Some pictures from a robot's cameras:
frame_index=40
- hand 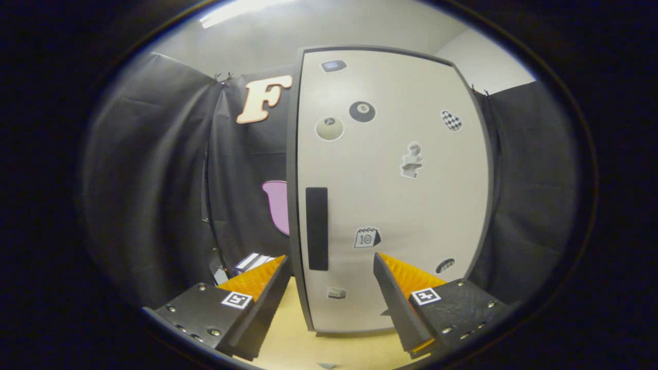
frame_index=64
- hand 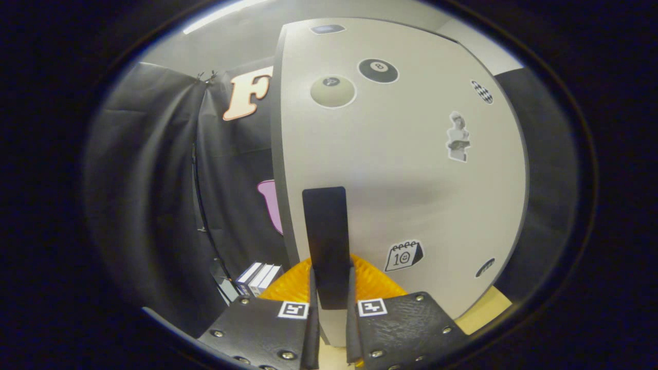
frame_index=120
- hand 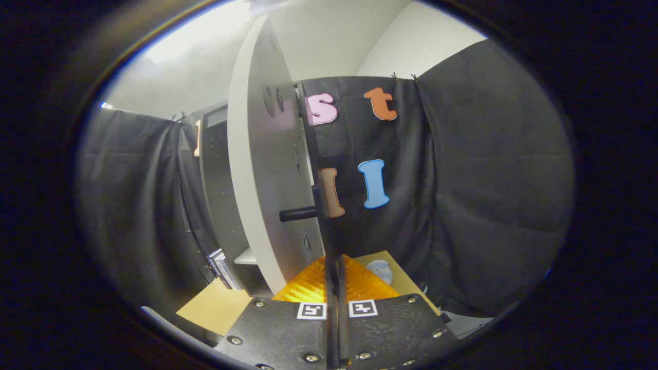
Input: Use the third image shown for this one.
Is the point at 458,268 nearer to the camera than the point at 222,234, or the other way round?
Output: The point at 222,234.
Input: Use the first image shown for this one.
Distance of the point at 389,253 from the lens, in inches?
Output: Around 9.6 inches.
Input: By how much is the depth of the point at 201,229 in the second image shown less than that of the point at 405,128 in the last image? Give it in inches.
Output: 11.5 inches.
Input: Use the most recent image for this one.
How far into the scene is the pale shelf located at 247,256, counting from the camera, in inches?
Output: Around 20.0 inches.
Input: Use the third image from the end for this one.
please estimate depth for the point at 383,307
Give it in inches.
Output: Around 10.6 inches.
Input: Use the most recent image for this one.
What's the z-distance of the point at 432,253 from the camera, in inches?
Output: Around 40.2 inches.
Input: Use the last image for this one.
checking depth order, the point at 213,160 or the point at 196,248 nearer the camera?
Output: The point at 213,160.
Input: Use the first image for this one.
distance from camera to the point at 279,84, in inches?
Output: Around 25.0 inches.
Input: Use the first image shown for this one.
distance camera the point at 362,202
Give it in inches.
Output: Around 9.3 inches.
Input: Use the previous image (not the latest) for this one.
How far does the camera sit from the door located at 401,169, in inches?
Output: Around 5.4 inches.
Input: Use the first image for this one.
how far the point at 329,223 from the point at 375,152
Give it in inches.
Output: Around 5.3 inches.
